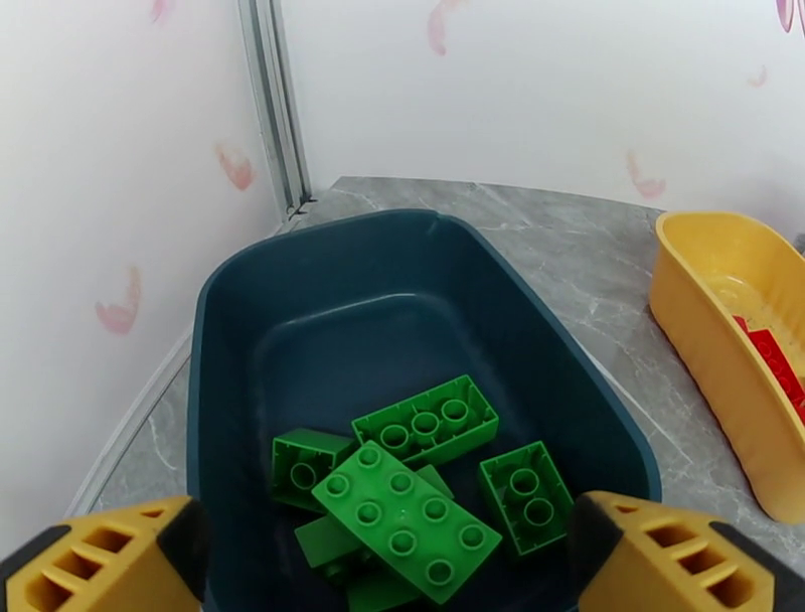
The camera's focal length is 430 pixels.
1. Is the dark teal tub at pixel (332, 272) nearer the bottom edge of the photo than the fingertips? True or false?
False.
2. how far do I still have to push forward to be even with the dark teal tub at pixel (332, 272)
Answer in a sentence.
The approach-axis offset between the TCP and the dark teal tub at pixel (332, 272) is 0.201 m.
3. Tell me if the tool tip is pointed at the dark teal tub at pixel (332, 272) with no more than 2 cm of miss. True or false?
false
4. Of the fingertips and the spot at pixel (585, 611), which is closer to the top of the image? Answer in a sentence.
The fingertips are nearer the top of the image than the spot at pixel (585, 611).
